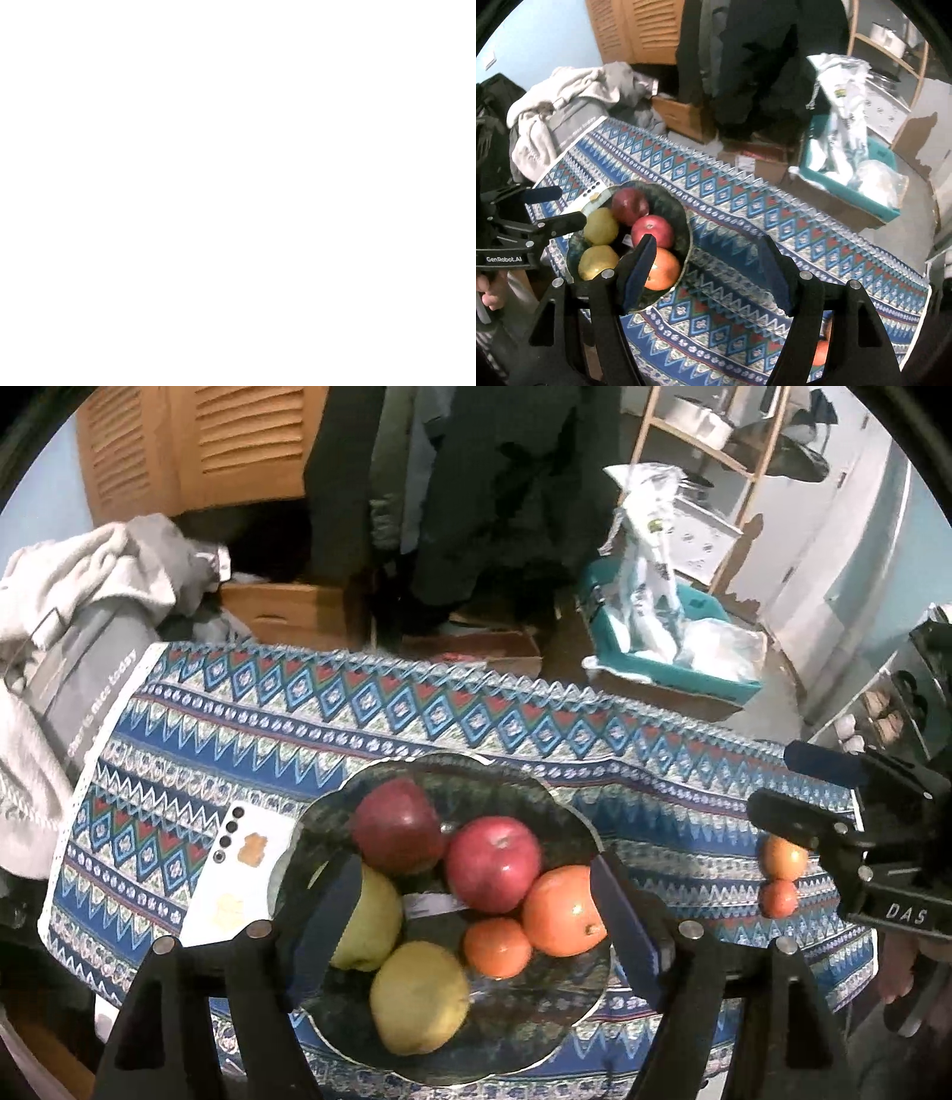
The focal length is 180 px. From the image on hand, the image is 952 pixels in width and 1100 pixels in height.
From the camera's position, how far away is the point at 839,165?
15.42 inches

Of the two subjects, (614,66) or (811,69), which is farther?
(614,66)

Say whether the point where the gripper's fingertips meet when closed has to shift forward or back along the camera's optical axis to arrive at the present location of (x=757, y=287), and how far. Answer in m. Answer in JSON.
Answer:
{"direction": "forward", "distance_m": 0.117}

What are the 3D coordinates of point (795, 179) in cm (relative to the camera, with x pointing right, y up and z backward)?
(23.3, 3.5, -43.7)

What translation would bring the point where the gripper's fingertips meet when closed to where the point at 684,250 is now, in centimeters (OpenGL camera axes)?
(-3.2, -4.7, -12.4)

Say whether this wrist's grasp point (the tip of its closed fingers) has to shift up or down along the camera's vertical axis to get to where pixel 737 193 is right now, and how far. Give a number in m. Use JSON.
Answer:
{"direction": "up", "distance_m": 0.033}

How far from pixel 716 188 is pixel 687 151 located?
0.369 feet

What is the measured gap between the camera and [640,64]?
0.75 m

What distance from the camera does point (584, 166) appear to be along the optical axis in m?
0.43

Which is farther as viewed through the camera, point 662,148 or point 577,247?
point 662,148

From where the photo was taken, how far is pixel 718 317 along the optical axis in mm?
221

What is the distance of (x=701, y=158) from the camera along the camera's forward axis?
1.255 feet

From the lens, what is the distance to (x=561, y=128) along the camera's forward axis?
0.43 m

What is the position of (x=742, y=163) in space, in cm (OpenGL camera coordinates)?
(13.9, 10.9, -68.0)

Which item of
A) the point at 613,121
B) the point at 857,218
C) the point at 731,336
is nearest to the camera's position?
the point at 731,336

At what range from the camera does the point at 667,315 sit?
0.22m

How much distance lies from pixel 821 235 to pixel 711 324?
23.5 centimetres

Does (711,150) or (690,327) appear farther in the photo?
(711,150)

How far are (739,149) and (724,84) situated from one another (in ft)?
1.13

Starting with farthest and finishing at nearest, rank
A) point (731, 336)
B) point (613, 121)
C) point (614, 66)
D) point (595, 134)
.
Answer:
point (614, 66) > point (613, 121) > point (595, 134) > point (731, 336)

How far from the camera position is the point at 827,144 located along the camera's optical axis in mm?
408

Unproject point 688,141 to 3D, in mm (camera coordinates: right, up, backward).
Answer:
(-94, 269, -945)

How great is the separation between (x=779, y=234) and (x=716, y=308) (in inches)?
6.12

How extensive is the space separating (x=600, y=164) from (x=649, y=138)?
154 millimetres

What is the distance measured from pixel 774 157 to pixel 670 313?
63.8 cm

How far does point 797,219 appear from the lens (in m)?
0.29

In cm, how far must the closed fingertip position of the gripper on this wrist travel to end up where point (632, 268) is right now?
6.3
